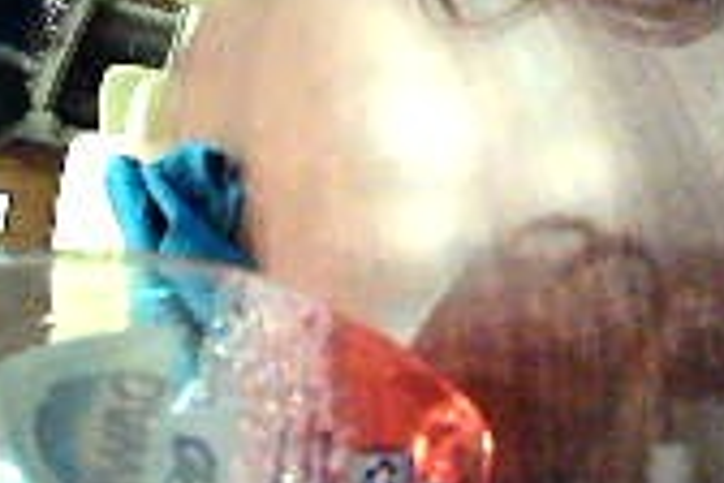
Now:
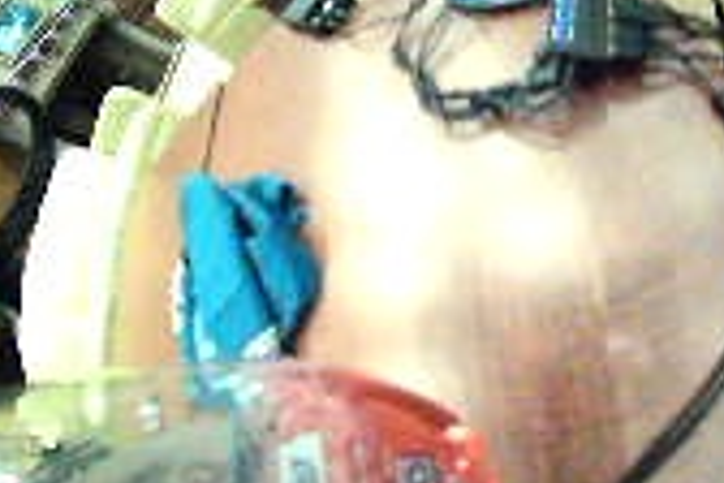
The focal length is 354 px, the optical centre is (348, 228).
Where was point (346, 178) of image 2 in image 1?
[297, 123]
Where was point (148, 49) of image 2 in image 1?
[151, 22]
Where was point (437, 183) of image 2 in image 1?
[434, 109]
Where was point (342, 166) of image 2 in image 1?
[292, 104]
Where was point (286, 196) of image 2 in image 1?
[228, 161]
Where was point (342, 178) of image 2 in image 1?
[292, 124]
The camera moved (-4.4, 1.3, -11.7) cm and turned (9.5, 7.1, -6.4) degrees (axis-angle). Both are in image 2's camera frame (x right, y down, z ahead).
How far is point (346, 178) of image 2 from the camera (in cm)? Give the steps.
In image 1: (297, 123)
Lens distortion: small
Without the rotation = (297, 123) rotated by (-9.5, -7.1, 6.4) degrees = (263, 175)
Disparity in x = 263 - 346 = -83 px
Pixels from centre = 263 - 348 = -85 px
Depth = (focal length * move right - pixels from centre * move ahead) / disparity = (354 * (-4.4) - (-85) * (-11.7)) / (-83) = (-1557.6 - 994.5) / (-83) = -2552.1 / (-83) = 30.7 cm
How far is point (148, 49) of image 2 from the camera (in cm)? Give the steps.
In image 1: (151, 22)
Lens distortion: too large to triangulate
Depth by eye ~ 279.8 cm
